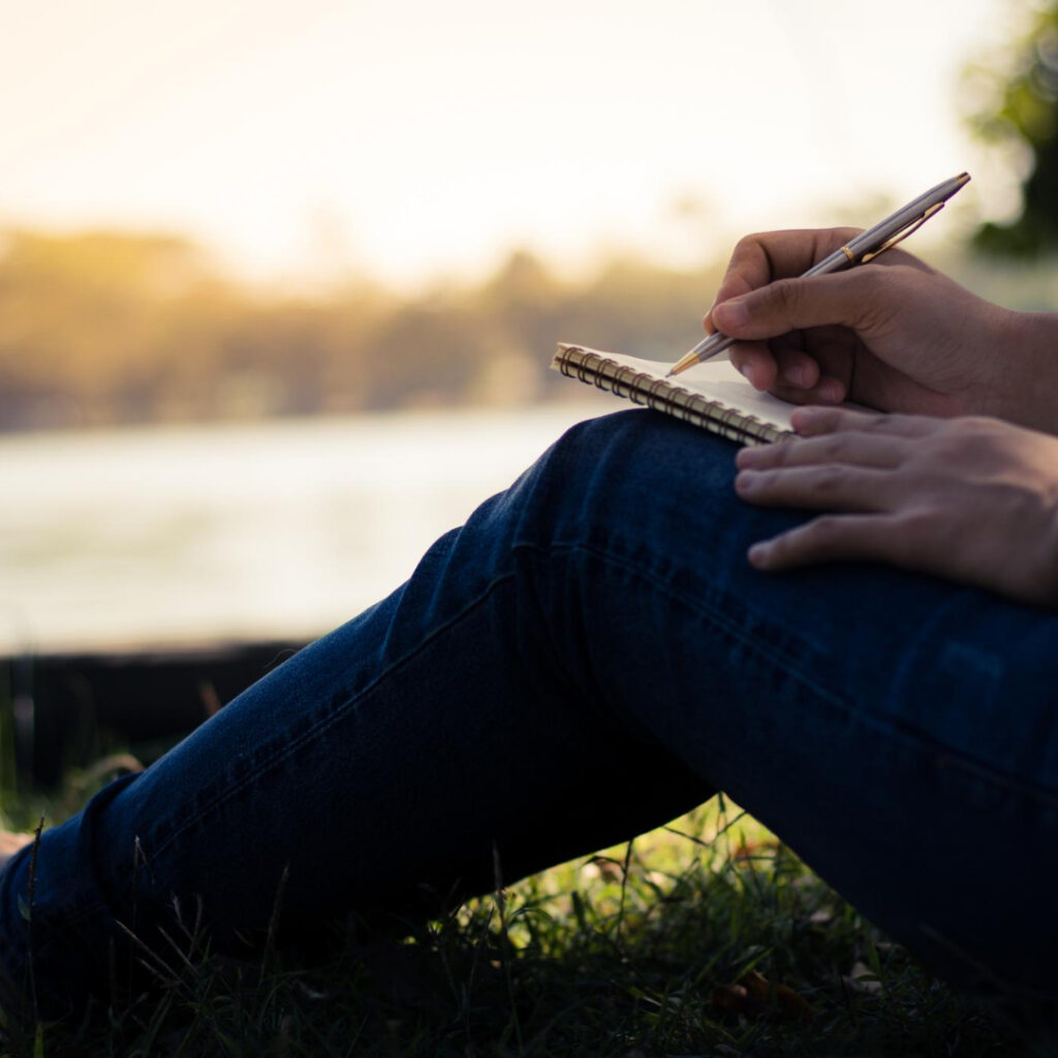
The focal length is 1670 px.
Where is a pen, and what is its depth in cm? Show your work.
Pixel: (849, 255)
Edges: (665, 376), (968, 177)
Span in pixels = √((968 − 665)² + (376 − 177)²) = 363 px
Real span ≈ 13.8 cm
Distance from the camera = focal length × real span ÷ span in pixels = 1670 × 13.8 ÷ 363 = 63.5 cm
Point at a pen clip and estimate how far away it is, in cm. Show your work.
Pixel: (899, 234)
Edges: (849, 259), (942, 207)
Span in pixels = √((942 − 849)² + (259 − 207)²) = 107 px
Real span ≈ 4.1 cm
Distance from the camera = focal length × real span ÷ span in pixels = 1670 × 4.1 ÷ 107 = 64.0 cm
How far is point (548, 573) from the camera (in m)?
0.539
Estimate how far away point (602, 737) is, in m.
0.567
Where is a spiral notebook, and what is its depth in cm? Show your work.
Pixel: (685, 392)
Edges: (556, 353), (788, 424)
Span in pixels = √((788 − 556)² + (424 − 353)²) = 243 px
Real span ≈ 8.2 cm
Distance from the camera = focal length × real span ÷ span in pixels = 1670 × 8.2 ÷ 243 = 56.4 cm
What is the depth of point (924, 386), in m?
0.640
